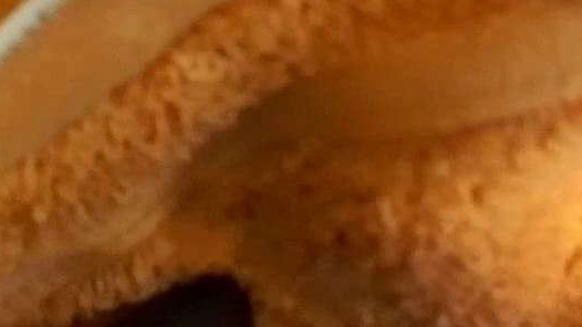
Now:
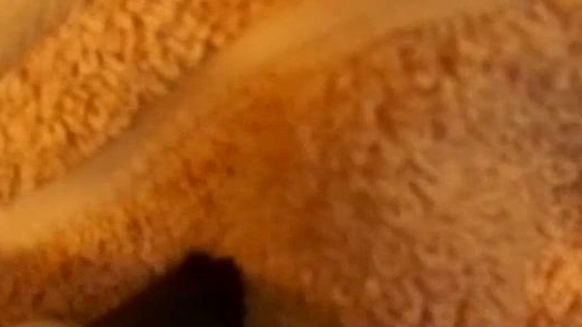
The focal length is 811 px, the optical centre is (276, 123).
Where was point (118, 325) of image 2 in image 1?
on the gripper
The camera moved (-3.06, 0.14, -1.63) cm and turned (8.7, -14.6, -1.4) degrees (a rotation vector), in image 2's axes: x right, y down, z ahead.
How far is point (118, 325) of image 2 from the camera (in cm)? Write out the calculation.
Same point in image 1: it moves with the camera, so can't triangulate
Depth by eye ≈ 10.7 cm
